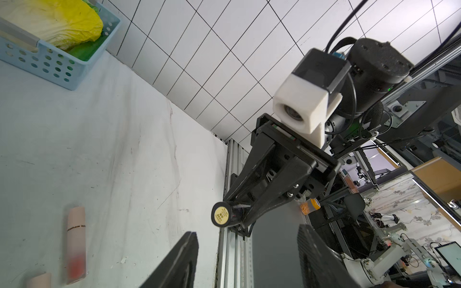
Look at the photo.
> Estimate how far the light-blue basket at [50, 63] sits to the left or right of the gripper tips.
left 34.3 cm
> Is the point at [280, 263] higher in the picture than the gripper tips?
no
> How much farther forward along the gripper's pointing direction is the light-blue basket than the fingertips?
around 26.5 cm
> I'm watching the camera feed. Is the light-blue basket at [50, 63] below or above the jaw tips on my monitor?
above
